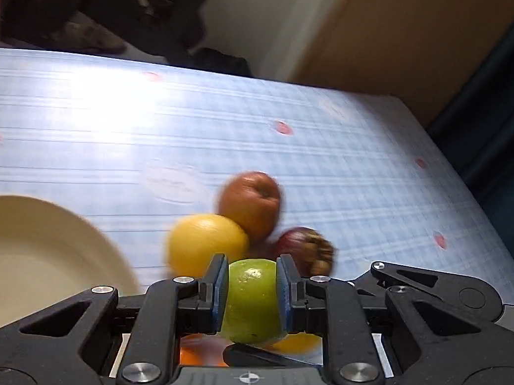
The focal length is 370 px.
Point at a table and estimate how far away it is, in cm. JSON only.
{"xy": [59, 117], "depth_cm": 34.5}
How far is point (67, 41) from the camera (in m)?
1.106
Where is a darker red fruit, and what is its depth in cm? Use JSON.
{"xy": [304, 248], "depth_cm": 29.5}
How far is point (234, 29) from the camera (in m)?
1.284
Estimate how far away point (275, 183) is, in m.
0.328
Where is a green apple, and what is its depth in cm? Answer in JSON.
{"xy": [250, 301], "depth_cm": 15.4}
